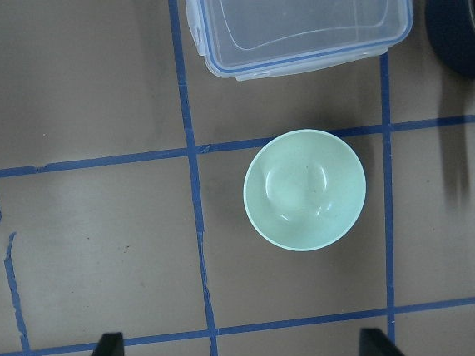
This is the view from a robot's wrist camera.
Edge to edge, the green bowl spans 0.135 metres.
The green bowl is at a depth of 0.477 metres.
